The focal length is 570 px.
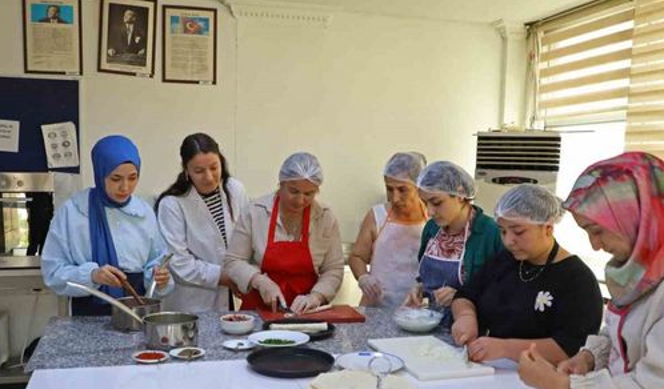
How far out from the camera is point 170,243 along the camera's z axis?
8.43ft

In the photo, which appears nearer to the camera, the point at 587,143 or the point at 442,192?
the point at 442,192

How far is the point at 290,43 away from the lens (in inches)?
149

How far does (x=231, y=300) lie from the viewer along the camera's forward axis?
2825 mm

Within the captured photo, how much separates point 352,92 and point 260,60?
661 millimetres

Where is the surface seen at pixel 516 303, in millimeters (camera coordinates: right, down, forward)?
(554, 326, 1708)

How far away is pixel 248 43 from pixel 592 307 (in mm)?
2811

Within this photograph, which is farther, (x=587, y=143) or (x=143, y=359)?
(x=587, y=143)

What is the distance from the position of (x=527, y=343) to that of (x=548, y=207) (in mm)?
400

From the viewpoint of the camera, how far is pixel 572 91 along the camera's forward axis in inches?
153

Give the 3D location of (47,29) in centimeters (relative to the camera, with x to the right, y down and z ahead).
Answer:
(-171, -99, 344)

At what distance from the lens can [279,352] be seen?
1613 millimetres

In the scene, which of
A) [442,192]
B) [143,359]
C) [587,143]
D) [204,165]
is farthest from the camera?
[587,143]

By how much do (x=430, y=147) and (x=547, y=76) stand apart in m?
0.97

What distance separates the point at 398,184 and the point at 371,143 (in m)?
1.55

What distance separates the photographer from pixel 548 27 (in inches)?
158

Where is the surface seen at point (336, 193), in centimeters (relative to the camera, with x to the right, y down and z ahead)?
(3, 0, 394)

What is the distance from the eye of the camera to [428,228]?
7.28 feet

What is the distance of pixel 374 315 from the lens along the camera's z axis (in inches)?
83.9

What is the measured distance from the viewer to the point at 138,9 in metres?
3.55

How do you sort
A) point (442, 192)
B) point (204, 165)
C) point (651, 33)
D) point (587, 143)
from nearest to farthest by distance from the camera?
point (442, 192) → point (204, 165) → point (651, 33) → point (587, 143)

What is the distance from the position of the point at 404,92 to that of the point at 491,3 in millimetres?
810

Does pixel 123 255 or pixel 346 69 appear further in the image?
pixel 346 69
